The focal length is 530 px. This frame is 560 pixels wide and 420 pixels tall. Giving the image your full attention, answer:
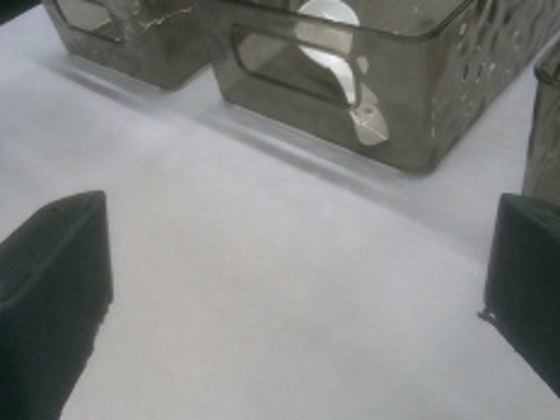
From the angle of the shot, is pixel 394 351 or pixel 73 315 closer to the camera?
pixel 73 315

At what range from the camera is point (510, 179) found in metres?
0.250

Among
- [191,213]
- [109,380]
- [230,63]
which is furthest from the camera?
[230,63]

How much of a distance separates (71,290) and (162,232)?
0.631 feet

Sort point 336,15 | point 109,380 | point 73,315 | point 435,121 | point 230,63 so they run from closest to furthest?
point 73,315
point 109,380
point 435,121
point 230,63
point 336,15

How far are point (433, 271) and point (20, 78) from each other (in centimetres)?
36.5

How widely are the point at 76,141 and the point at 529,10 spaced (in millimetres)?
278

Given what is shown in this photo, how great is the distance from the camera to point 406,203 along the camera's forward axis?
0.824 feet

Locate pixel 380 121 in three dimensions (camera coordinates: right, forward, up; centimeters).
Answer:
(4.7, 24.8, 4.2)

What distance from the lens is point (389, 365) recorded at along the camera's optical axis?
199mm

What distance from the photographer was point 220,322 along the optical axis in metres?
0.224

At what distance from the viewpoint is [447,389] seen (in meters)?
0.189

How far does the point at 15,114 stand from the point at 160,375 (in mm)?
265

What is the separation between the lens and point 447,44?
0.709ft

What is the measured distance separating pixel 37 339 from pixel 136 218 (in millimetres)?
216

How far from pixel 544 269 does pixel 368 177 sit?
0.185 meters

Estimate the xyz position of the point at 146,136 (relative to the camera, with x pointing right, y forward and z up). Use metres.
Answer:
(-0.086, 0.329, 0.047)

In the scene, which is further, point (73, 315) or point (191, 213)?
point (191, 213)

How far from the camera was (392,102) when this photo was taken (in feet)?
0.771

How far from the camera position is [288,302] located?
0.225 meters

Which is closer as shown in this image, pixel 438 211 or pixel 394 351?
pixel 394 351

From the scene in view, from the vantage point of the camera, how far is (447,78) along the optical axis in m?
0.230

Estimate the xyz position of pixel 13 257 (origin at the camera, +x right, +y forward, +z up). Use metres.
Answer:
(-0.037, 0.071, -0.007)
